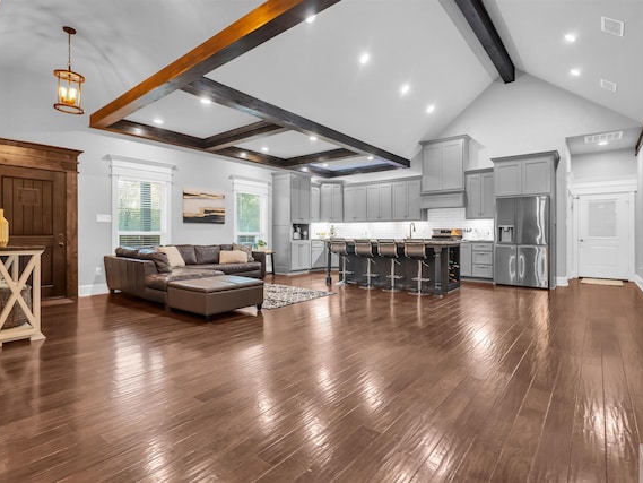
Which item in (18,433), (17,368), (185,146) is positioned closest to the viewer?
(18,433)

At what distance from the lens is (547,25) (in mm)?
5099

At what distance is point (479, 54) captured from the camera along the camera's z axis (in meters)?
6.79

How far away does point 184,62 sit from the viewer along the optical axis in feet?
13.2

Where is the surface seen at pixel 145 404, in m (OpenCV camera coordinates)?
(-1.08, 0.99, 2.13)

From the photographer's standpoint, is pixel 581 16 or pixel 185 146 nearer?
pixel 581 16

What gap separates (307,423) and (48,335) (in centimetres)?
320

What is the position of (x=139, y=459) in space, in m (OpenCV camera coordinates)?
(-0.83, 1.00, 1.60)

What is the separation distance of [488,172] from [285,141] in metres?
4.62

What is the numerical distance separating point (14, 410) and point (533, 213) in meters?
7.78

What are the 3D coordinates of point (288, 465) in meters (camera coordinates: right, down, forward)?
(-0.15, 1.00, 1.57)

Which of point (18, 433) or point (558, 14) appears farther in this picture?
point (558, 14)

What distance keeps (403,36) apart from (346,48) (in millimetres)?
1027

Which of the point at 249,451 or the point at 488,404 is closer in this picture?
the point at 249,451

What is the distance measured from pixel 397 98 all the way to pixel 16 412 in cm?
705

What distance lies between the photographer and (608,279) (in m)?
8.00

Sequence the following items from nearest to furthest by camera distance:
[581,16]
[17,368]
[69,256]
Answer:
[17,368], [581,16], [69,256]

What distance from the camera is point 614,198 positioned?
26.0 feet

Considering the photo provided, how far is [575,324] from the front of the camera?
408cm

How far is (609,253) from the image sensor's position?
806 centimetres

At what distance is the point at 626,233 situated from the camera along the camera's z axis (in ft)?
25.8

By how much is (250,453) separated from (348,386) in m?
0.91

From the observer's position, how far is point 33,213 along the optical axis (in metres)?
5.32
